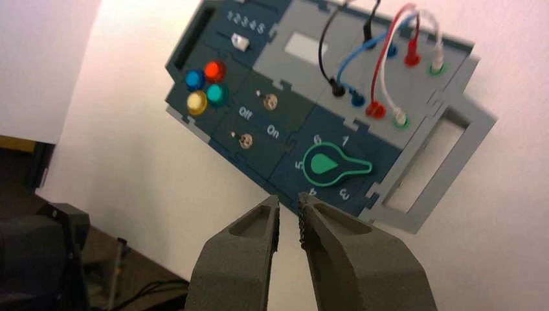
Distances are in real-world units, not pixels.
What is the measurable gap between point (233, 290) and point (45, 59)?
0.81 m

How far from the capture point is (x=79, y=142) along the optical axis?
0.64 metres

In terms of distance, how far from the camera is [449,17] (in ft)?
1.08

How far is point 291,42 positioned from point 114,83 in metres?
0.48

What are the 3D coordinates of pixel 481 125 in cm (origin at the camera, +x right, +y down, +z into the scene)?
(17.2, -2.4, 22.5)

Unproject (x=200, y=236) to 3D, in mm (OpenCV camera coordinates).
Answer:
(-117, 131, 440)

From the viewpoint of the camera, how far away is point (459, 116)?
238mm

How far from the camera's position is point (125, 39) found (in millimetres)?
620

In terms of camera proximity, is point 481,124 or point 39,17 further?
point 39,17

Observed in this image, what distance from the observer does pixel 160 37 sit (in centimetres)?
56.4

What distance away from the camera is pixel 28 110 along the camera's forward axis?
62.9 cm

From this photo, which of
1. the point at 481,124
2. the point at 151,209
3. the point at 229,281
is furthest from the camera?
the point at 151,209

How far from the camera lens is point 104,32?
664mm

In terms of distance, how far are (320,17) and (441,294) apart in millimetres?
329

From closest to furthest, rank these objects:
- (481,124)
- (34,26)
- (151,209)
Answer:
(481,124) → (151,209) → (34,26)

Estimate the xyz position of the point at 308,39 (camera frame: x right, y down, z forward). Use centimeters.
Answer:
(4.0, -13.0, 31.1)

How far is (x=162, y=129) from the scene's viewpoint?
52.0 centimetres

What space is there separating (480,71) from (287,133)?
228 millimetres

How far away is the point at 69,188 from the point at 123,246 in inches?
9.44

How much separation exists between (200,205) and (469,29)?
1.434ft

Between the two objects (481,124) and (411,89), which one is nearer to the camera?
(481,124)

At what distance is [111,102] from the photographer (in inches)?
23.85

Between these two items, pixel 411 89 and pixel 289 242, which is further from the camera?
pixel 289 242
